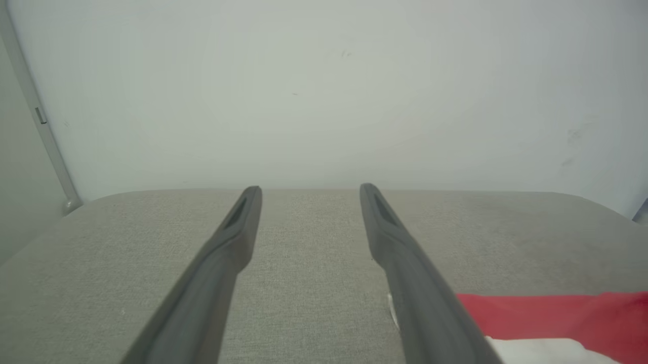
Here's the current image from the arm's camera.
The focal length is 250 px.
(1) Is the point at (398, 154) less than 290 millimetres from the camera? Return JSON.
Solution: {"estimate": false}
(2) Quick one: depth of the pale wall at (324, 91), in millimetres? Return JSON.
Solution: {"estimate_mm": 580}
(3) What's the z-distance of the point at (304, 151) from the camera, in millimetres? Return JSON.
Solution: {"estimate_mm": 637}
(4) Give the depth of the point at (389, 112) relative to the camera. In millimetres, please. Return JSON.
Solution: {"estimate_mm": 617}
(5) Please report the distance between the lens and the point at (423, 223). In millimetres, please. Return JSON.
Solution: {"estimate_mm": 402}
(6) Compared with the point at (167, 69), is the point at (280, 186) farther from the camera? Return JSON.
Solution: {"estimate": true}
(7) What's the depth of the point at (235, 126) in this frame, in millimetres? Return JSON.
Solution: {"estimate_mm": 595}
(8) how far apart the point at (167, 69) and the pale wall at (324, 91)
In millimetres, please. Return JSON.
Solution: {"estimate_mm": 343}
